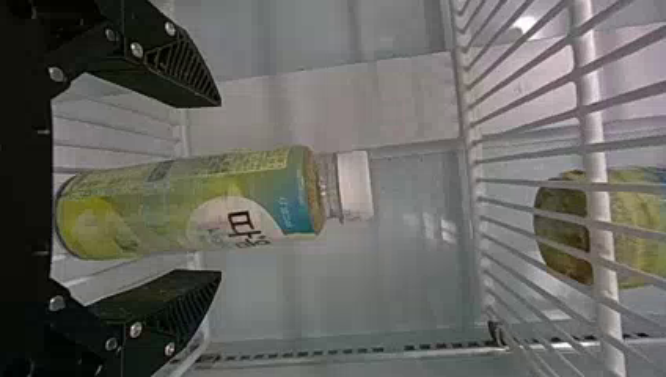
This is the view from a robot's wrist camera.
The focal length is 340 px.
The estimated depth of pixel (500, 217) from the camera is 12.5 inches.
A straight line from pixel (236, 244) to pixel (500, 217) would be 9.6 inches long.
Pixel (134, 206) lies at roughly 7.2 inches from the camera.
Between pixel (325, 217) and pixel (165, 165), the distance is 3.8 inches.
